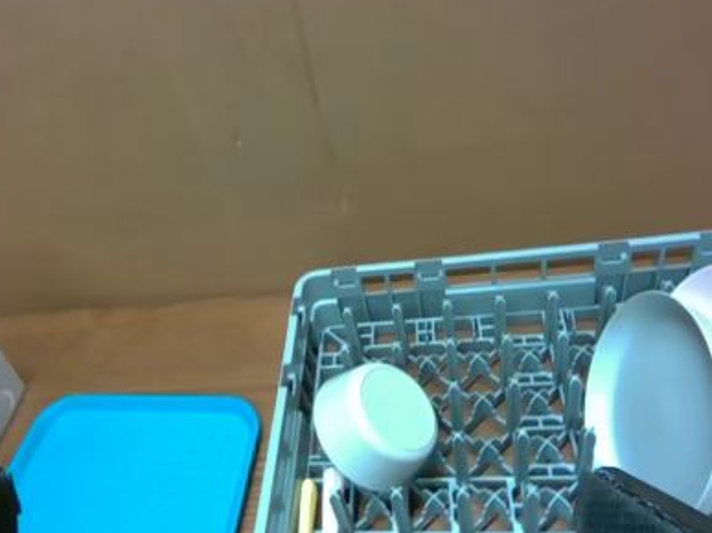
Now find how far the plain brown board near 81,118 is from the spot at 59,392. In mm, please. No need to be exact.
About 363 mm
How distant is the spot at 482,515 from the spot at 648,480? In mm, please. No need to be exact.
About 138 mm
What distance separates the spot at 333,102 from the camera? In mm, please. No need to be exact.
About 640 mm
